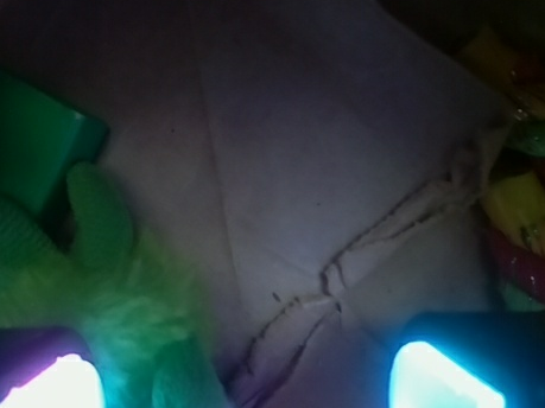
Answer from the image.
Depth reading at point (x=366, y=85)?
9.0 centimeters
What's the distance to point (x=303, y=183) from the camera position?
9.2 centimeters
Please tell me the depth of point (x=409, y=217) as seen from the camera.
9.2 centimeters
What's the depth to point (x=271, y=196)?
9.2 centimeters
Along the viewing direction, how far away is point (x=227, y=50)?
8.9 centimeters
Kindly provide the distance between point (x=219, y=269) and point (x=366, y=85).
5.3 centimeters
